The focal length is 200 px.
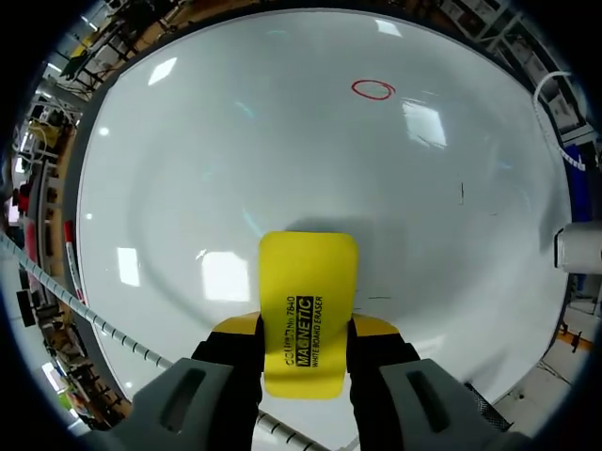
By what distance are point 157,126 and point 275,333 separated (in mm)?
197

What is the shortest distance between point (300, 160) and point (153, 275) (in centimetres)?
14.9

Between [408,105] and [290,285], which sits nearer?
[290,285]

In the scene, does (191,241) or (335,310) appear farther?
(191,241)

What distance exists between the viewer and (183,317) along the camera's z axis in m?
0.125

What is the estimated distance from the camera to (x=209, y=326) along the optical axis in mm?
124

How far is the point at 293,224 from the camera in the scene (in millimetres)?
122

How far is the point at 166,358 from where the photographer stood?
126mm

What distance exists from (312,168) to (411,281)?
0.100 m

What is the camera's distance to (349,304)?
8.8cm

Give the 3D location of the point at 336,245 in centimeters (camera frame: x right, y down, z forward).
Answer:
(1.4, 0.7, 8.9)

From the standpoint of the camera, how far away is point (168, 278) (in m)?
0.126

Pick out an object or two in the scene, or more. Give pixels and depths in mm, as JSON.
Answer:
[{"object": "small dark stroke", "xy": [462, 193], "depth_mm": 117}, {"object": "eraser", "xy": [308, 311], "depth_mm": 87}]

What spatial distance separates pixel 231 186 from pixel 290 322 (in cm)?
9.2

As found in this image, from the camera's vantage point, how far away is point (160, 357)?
0.127 m

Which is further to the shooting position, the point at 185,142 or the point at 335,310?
the point at 185,142

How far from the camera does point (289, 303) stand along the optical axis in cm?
8.7

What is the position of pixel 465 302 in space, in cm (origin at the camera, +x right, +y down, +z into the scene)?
(13.1, 6.0, 11.6)
